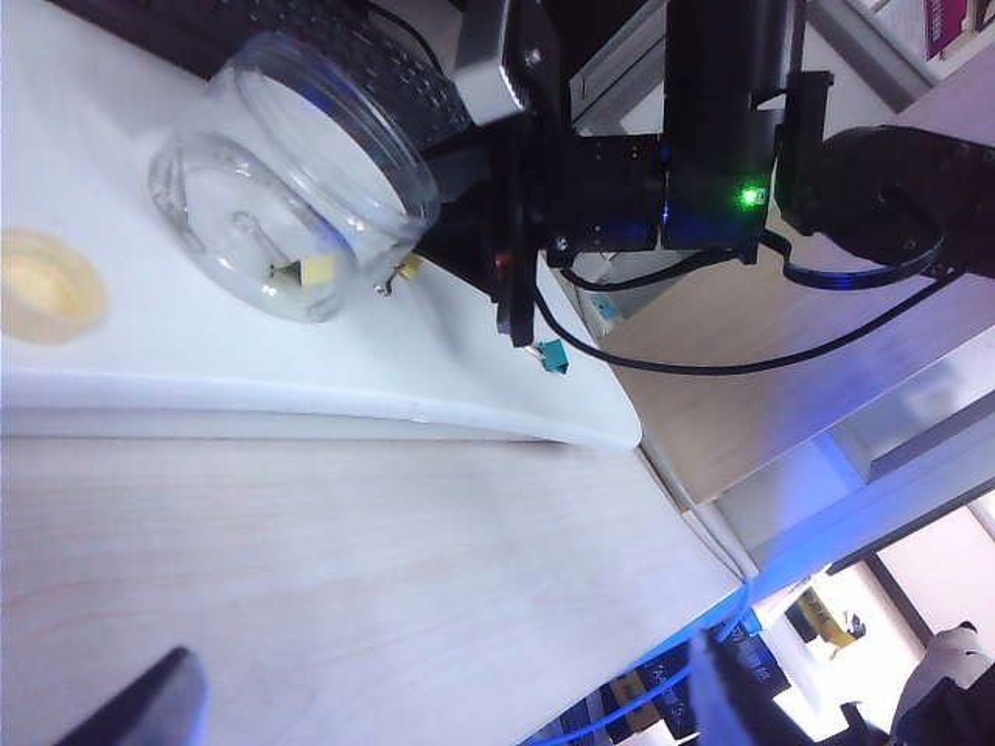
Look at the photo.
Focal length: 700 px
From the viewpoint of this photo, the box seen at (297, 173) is 25.1 cm away.
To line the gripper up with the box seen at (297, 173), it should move 6.8 cm to the left and 2.0 cm up.
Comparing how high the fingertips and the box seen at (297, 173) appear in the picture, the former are lower.
